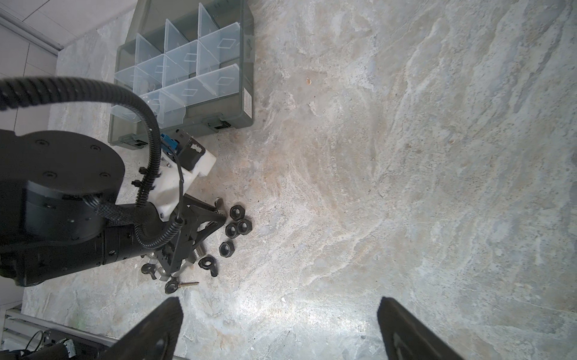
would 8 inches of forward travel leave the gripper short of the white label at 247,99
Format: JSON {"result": true}
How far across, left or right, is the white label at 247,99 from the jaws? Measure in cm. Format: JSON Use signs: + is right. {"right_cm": -4}
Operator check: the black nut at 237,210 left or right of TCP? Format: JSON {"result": "left"}
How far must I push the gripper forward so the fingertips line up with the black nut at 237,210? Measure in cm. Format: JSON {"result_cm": 22}
